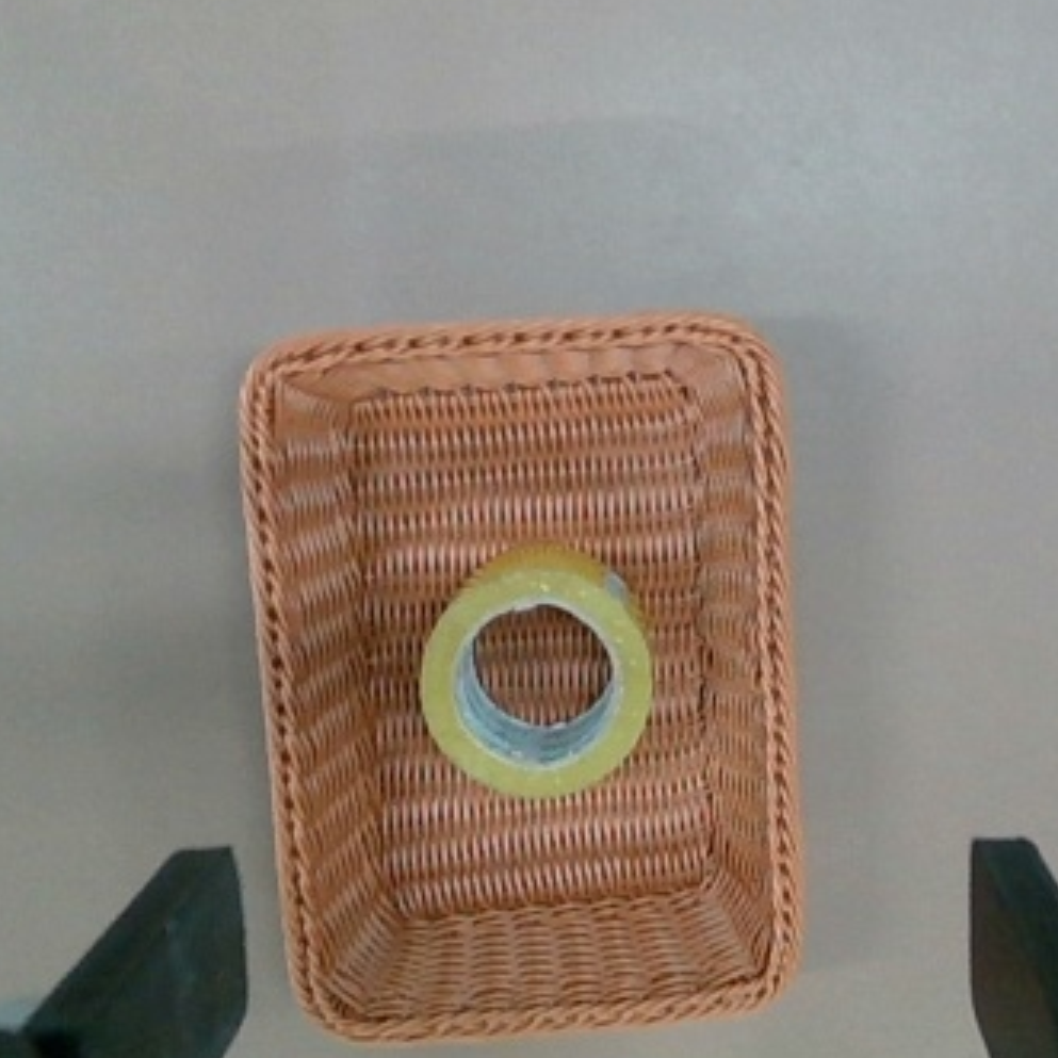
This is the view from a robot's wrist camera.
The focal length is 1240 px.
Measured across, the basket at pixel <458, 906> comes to 24 cm.
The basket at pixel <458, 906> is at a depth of 64 cm.
